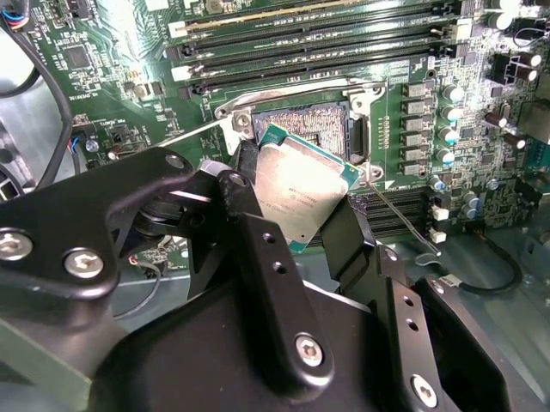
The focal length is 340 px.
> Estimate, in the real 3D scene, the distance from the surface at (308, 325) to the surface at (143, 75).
7.2 in
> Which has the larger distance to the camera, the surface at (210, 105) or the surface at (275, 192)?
the surface at (210, 105)
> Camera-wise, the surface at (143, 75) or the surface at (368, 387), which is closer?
the surface at (368, 387)
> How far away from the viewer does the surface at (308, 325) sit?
2.7 in
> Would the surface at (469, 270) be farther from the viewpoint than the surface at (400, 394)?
yep
